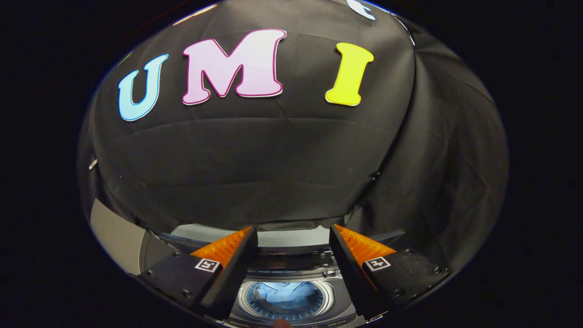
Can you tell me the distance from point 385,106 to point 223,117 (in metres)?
0.640

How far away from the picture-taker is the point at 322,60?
358mm

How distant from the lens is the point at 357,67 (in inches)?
14.79

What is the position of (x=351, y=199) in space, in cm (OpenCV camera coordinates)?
(36.6, 21.8, 89.8)

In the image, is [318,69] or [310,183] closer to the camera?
[318,69]

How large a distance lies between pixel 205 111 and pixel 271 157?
330 millimetres

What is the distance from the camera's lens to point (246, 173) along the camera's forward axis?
24.54 inches

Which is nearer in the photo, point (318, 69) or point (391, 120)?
point (318, 69)

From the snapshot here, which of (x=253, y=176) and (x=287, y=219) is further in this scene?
(x=287, y=219)

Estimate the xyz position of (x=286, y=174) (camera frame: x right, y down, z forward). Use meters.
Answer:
(-0.037, 0.023, 0.667)

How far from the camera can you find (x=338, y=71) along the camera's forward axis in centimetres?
38.8

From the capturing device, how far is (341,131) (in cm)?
56.1

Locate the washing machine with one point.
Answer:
[292,314]

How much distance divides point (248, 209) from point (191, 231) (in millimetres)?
677

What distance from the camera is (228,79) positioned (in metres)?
0.359

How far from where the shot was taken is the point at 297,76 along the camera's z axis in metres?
0.392

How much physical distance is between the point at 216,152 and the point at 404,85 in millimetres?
874

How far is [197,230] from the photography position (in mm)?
927
